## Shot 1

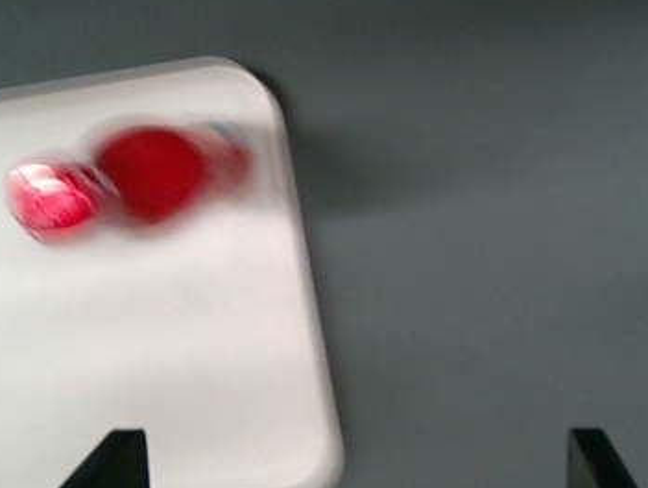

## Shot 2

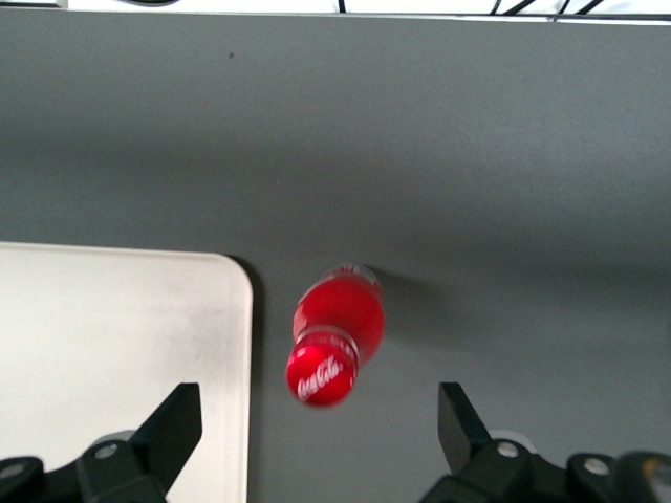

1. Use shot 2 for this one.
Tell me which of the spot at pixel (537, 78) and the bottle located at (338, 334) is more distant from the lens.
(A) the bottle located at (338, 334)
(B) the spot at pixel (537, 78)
B
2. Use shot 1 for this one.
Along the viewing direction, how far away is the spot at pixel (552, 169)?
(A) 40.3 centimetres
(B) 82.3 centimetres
A
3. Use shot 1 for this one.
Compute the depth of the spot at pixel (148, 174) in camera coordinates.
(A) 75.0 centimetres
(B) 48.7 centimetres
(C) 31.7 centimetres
C
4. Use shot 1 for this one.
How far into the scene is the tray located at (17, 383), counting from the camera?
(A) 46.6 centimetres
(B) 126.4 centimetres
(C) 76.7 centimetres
A
